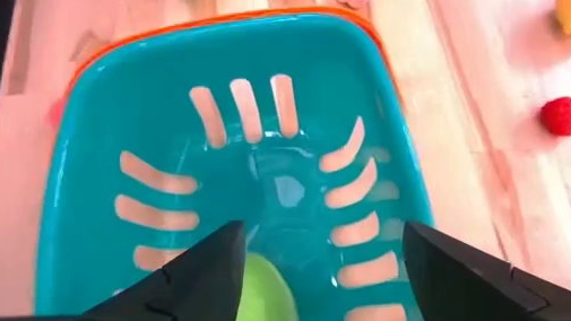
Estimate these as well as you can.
When the surface at [104, 267] and the surface at [337, 116] are compared by distance to the camera, the closer is the surface at [104, 267].
The surface at [501, 149] sits 10.0 inches from the camera.
From the viewpoint of this photo, the surface at [319, 306] is 8.9 inches away.
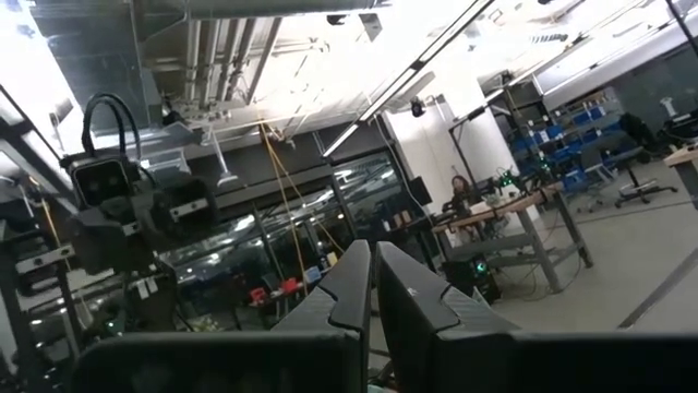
When the surface at [611, 253] and the surface at [579, 45] are compared by distance to the camera, the closer is the surface at [611, 253].
The surface at [313, 216] sits 205.2 inches from the camera.
From the viewpoint of this photo, the surface at [283, 206] is 203.2 inches away.
